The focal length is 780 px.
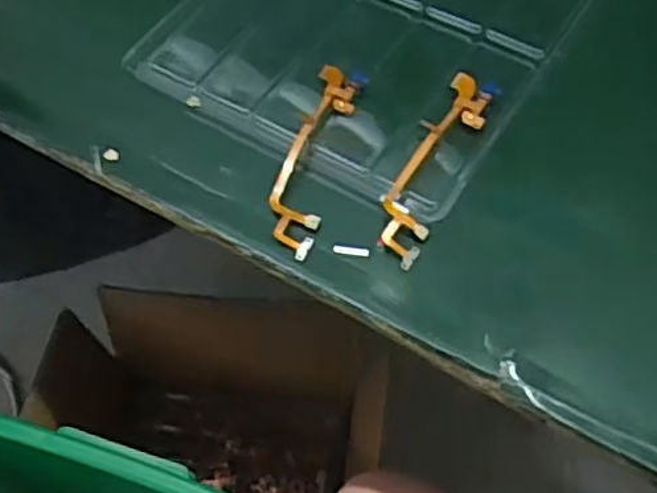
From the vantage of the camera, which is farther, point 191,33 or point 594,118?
point 191,33

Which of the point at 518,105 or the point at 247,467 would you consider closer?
the point at 518,105

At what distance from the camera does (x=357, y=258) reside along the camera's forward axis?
1.323 feet

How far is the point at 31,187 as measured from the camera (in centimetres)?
88.9

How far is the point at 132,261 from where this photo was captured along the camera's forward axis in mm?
1234

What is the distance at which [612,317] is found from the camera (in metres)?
0.39

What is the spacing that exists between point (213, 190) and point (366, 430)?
47.1 centimetres

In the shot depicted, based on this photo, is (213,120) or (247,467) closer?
(213,120)

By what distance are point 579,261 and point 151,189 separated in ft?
0.78

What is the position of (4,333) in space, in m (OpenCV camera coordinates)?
(-0.500, 0.135, 1.190)

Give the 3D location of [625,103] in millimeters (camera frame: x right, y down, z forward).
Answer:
(173, -83, 453)

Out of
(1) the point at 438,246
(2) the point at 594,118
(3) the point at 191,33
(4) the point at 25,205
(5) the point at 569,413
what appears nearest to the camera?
(5) the point at 569,413

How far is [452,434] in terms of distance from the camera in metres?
1.10

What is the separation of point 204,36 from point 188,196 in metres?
0.13

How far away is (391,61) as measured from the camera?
47.3 centimetres

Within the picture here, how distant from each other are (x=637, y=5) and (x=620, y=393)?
0.867 feet

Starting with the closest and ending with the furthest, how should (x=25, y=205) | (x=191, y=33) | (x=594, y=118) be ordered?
(x=594, y=118) < (x=191, y=33) < (x=25, y=205)

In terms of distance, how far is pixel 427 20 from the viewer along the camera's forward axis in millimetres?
496

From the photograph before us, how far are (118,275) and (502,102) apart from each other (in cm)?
90.9

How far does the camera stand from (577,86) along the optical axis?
459 millimetres

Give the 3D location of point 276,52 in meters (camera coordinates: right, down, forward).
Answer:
(-0.033, -0.123, 0.489)

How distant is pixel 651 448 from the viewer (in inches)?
13.54

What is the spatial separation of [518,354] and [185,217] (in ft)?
0.63
